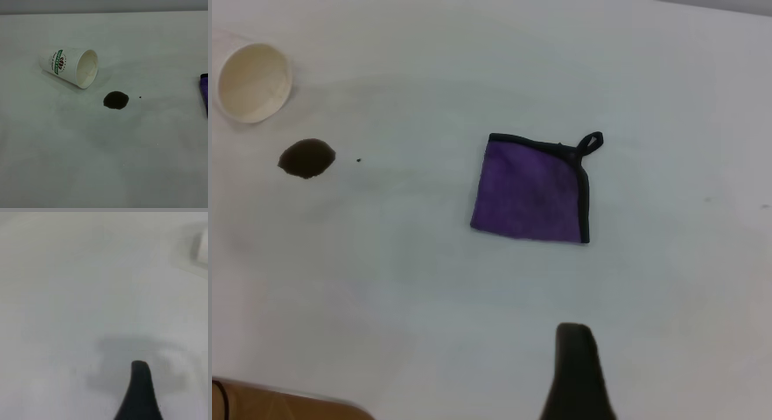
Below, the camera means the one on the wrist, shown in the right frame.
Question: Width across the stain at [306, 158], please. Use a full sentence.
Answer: The physical width of the stain at [306, 158] comes out to 5.1 centimetres.

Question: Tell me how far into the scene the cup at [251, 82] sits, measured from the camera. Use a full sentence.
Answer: Along the camera's viewing axis, the cup at [251, 82] is 59.3 centimetres out.

